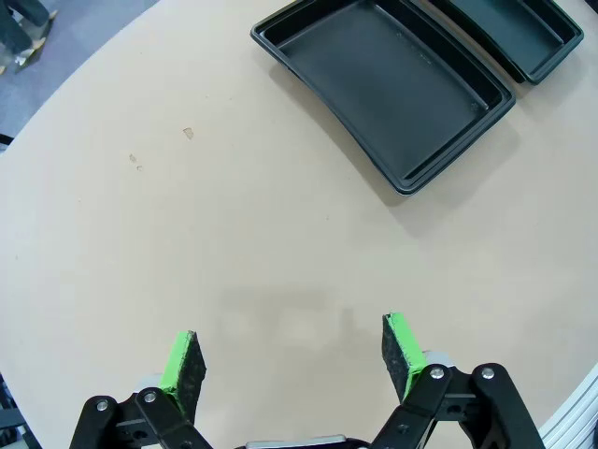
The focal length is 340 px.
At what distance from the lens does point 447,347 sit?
23.2cm

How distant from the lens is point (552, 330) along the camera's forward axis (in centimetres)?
22.4

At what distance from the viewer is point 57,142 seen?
29.0cm

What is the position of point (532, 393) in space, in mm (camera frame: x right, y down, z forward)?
(202, 142, 218)

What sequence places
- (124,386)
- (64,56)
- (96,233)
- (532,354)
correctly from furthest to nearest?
(64,56)
(96,233)
(124,386)
(532,354)

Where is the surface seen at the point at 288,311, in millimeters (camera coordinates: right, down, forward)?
(-8, 61, 247)

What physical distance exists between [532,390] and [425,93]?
27.6 centimetres

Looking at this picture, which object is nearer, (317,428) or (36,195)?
(317,428)

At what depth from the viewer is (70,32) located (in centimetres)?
132.3

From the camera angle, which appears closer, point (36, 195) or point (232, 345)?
point (232, 345)

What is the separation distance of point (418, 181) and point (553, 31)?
29.4 cm

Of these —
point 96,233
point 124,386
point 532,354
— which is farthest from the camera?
point 96,233

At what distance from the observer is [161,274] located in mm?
259

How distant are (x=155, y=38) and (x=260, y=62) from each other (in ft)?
0.42

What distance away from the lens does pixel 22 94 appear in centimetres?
130.1

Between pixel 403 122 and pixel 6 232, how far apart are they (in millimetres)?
432

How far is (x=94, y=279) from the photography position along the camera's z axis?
0.26m

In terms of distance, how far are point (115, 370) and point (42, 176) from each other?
217 millimetres

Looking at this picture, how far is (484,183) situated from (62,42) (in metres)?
2.06

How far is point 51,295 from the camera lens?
0.27 meters

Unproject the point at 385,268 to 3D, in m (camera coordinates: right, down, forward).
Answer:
(0.065, 0.029, 0.245)

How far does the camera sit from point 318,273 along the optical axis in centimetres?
24.9

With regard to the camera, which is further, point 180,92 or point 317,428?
point 180,92
